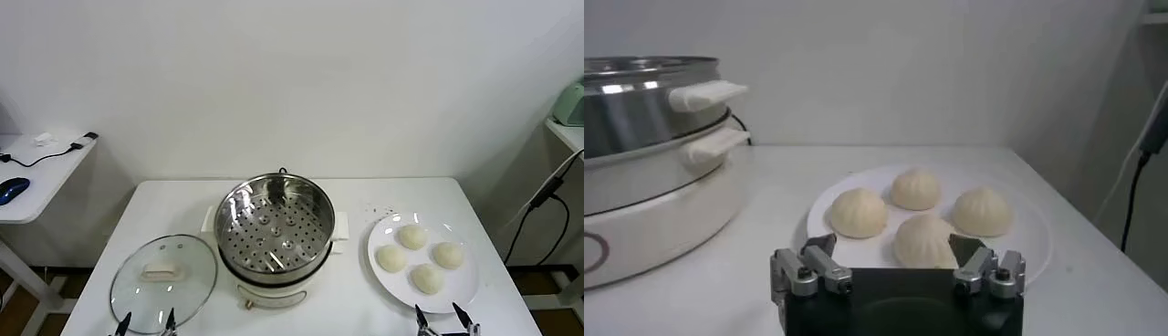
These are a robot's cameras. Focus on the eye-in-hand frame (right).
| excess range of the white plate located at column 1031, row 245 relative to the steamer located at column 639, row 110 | 68 mm. |
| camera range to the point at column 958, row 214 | 403 mm. |
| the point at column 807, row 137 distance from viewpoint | 725 mm. |
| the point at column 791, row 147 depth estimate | 722 mm. |
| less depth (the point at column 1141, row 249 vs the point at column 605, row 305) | The point at column 605, row 305. |
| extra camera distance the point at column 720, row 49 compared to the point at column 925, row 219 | 308 mm. |
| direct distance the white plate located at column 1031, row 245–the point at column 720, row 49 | 709 mm. |
